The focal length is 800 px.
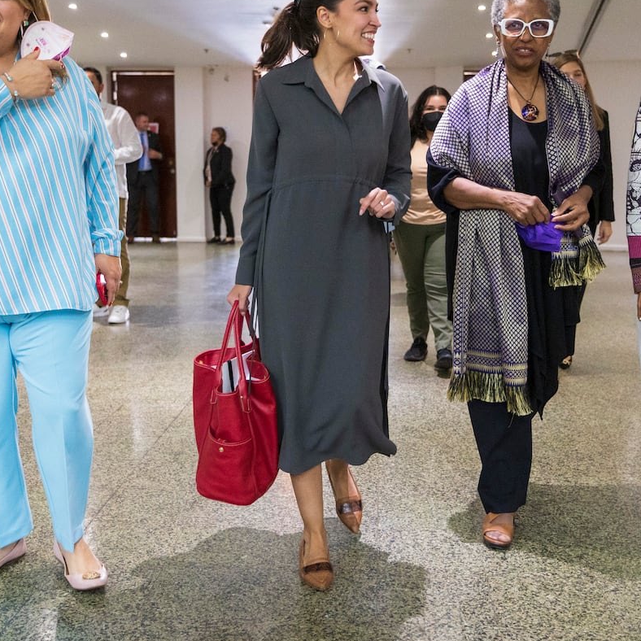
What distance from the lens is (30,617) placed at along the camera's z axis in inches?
78.3

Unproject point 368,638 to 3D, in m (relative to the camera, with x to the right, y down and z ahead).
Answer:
(0.11, 0.75, 1.90)

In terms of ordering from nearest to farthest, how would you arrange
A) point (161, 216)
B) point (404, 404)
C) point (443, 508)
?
point (443, 508) < point (404, 404) < point (161, 216)

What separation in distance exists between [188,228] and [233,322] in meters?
14.4

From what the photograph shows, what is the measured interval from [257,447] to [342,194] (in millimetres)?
697

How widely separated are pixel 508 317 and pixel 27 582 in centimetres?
152

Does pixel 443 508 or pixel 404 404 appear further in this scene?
pixel 404 404

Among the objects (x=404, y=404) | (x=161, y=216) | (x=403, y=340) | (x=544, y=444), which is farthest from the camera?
(x=161, y=216)

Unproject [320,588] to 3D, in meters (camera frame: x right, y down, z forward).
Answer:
(0.00, 0.71, 2.13)

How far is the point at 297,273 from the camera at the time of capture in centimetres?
209

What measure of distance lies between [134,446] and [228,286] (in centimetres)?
528

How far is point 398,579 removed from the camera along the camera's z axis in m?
2.19

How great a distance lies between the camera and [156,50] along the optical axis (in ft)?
45.2

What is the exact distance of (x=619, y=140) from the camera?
47.3ft

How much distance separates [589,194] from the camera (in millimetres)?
2358

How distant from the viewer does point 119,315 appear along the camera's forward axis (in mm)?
6096

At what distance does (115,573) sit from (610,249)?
44.9 ft

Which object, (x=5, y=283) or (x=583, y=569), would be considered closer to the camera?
(x=5, y=283)

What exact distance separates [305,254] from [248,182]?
293 mm

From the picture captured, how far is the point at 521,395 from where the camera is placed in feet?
7.70

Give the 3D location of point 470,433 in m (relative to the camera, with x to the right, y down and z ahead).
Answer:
(0.65, 0.49, 3.48)

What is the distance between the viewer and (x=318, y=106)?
207cm

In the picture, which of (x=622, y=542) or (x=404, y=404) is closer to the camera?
(x=622, y=542)
